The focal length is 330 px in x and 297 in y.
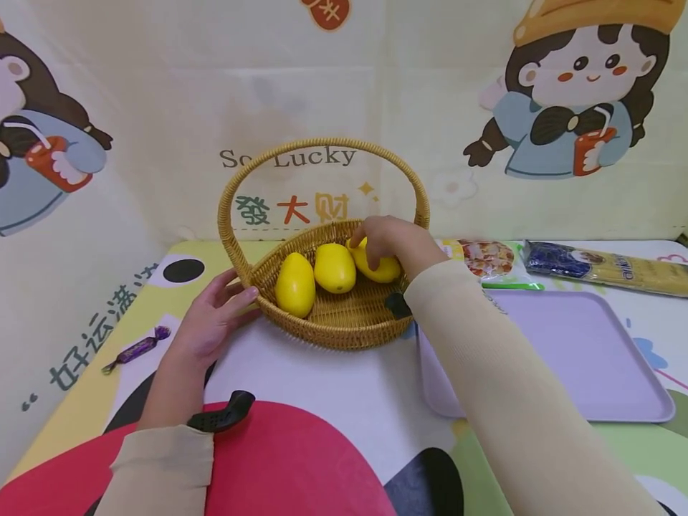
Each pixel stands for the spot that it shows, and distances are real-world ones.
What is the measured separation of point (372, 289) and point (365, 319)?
0.227 feet

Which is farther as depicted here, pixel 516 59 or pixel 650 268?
pixel 650 268

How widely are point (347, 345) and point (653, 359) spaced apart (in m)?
0.42

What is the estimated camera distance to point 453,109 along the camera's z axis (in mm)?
484

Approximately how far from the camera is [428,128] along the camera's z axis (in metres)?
0.51

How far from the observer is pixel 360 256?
0.54 m

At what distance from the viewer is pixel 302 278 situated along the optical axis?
1.636 ft

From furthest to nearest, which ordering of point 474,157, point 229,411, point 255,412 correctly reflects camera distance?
point 474,157 → point 255,412 → point 229,411

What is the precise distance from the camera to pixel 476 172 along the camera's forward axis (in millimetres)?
547

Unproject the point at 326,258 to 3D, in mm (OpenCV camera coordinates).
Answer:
(-27, 0, 542)

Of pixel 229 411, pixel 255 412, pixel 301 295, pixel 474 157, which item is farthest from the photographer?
pixel 474 157

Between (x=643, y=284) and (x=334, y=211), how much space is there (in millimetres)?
537

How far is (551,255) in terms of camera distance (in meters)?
0.55

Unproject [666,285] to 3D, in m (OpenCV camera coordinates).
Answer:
(0.523, 0.049, 0.493)

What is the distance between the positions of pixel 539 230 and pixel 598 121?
0.22 m

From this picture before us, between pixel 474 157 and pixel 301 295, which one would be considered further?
pixel 474 157

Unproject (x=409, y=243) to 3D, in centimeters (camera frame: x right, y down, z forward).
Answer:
(7.5, -1.9, 37.7)

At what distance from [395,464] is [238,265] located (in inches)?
12.39

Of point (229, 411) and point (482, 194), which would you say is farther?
point (482, 194)

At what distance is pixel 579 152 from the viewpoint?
19.84 inches

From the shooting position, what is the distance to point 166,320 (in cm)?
53.2

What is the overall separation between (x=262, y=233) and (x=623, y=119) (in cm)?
63.7

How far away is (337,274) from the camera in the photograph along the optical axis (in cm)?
50.5
